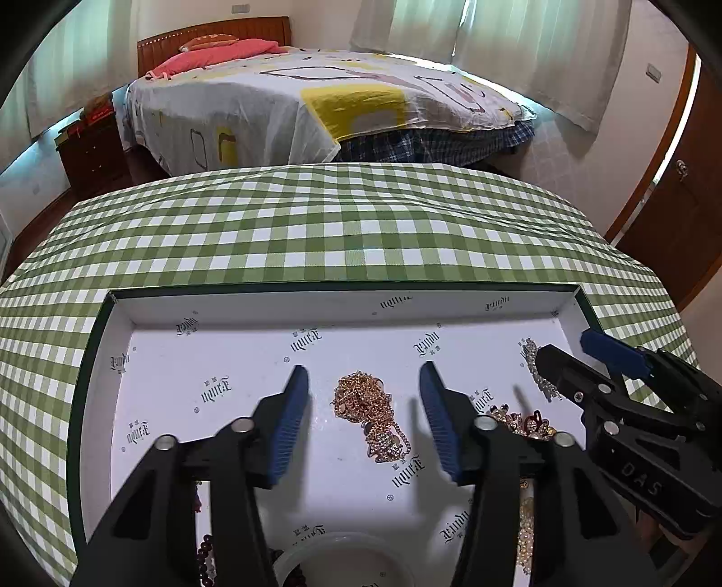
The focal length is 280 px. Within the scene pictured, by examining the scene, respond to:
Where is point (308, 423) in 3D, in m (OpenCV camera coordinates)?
(-0.028, 0.061, 0.127)

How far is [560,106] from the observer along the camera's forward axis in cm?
87.0

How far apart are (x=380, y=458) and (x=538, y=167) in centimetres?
169.4

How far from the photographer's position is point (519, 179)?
1.342 meters

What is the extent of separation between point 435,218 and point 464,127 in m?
0.595

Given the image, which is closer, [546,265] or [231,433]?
[231,433]

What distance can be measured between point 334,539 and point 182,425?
9.6 cm

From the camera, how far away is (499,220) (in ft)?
0.901

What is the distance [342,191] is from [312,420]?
0.744 feet

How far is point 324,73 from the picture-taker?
43.0 cm

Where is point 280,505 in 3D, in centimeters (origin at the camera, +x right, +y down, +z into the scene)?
(-4.0, 9.6, 10.0)

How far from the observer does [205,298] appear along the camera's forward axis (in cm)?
13.2

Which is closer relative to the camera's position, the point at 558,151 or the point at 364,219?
the point at 364,219

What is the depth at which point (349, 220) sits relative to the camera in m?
0.215

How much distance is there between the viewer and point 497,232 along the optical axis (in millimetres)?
234

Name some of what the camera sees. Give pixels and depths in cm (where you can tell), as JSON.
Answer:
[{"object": "round white container", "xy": [342, 559]}, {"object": "green checked table", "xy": [361, 217], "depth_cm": 21.7}, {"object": "bed", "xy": [316, 104], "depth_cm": 29.6}, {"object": "shallow white box", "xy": [270, 307], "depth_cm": 14.4}, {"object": "tangled gold chain", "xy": [367, 409]}, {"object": "pearl brooch", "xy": [519, 420], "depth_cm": 13.8}]

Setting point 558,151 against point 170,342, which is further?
point 558,151

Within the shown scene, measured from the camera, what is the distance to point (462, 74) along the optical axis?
1.096m
